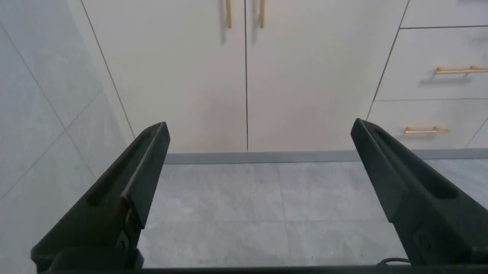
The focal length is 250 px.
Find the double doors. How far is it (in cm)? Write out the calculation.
Pixel: (244, 77)
Opposite edges: (112, 76), (380, 76)
Size in pixels = 380 - 112 = 268 px
Physical size: about 81.3 cm
Distance from the camera = focal length * physical size / size in pixels = 250 * 81.3 / 268 = 75.8 cm
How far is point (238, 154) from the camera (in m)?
1.029
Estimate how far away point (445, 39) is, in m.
0.687
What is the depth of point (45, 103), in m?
0.539
